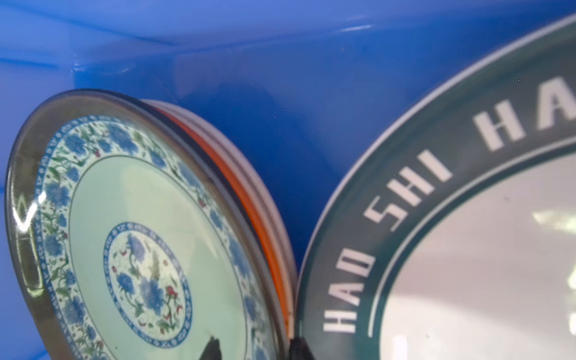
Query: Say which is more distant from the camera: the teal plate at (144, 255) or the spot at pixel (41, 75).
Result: The spot at pixel (41, 75)
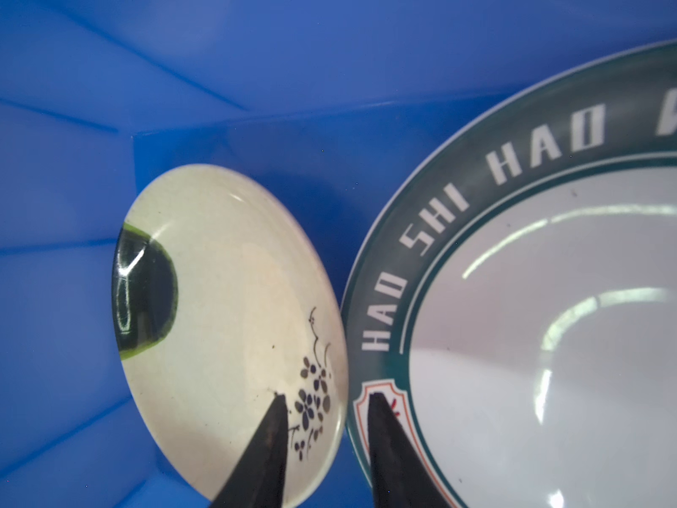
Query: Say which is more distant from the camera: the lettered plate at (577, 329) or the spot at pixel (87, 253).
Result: The spot at pixel (87, 253)
